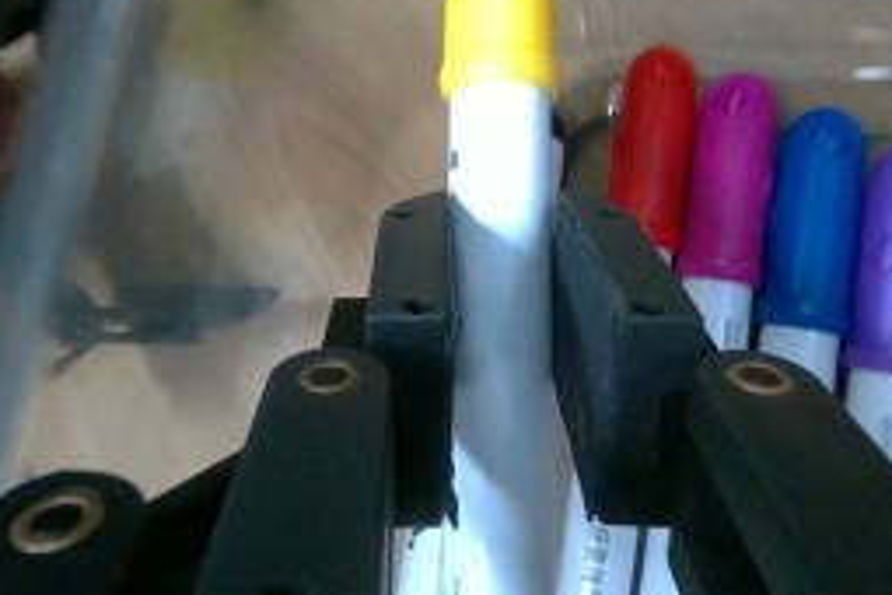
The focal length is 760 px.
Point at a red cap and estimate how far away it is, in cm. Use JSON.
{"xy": [659, 82], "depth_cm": 16.8}
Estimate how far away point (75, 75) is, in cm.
7.8
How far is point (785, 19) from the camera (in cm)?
18.4
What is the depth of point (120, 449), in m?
0.219
